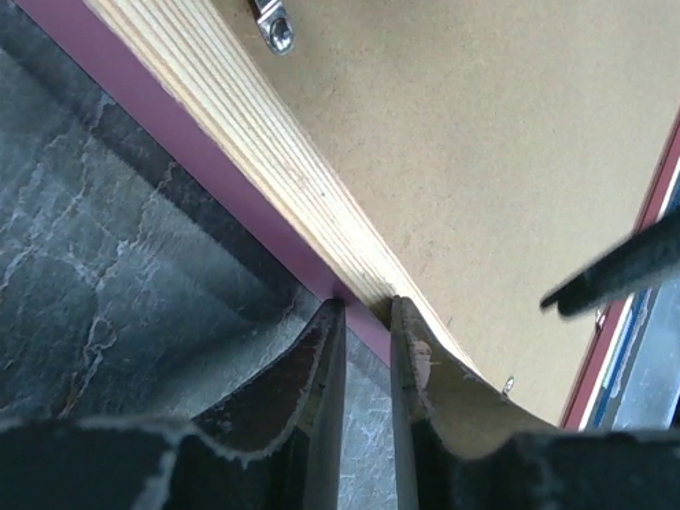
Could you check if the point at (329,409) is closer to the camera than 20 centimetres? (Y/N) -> Y
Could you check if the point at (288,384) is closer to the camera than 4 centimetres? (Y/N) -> N
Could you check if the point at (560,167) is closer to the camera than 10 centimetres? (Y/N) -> N
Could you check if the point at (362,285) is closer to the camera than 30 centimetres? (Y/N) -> Y
